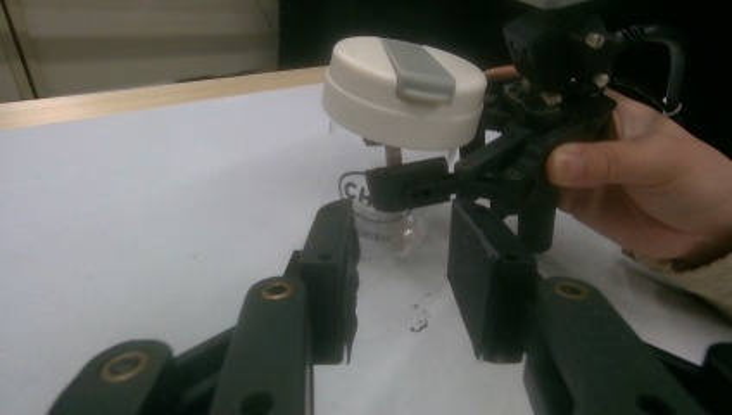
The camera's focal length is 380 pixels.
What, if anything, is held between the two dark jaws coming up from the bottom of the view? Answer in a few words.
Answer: Nothing, the jaws are empty
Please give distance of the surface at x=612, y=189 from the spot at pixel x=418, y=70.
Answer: The surface at x=612, y=189 and the spot at pixel x=418, y=70 sit about 12.7 centimetres from each other.
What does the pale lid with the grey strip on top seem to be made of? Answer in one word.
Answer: Plastic
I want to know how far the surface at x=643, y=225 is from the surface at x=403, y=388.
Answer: Going straight from the surface at x=643, y=225 to the surface at x=403, y=388 covers 15.3 centimetres.
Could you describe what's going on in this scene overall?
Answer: A clear container with a cream lid and a grey strip across its top stands on a white surface. From the right, a person's hand holds a black mechanical device whose finger reaches across the front of the container. Two dark gripper jaws extend into view from the bottom, and the background is dim, with a pale panel at the left.
